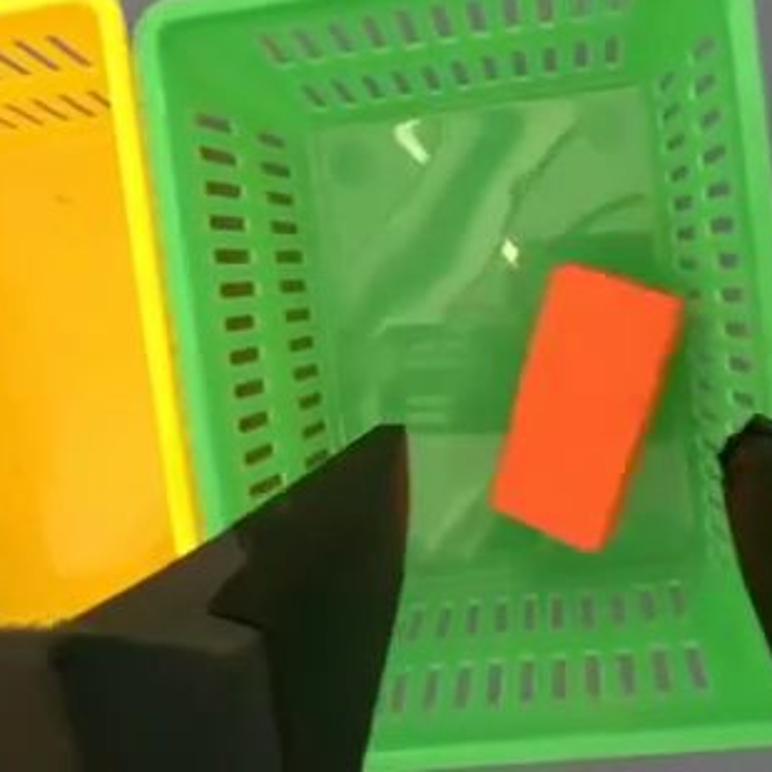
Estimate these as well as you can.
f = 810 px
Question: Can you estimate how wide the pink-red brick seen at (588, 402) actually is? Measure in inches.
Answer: 1.2 in

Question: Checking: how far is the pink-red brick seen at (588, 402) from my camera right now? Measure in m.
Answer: 0.187 m

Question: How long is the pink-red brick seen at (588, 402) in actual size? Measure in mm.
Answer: 63 mm

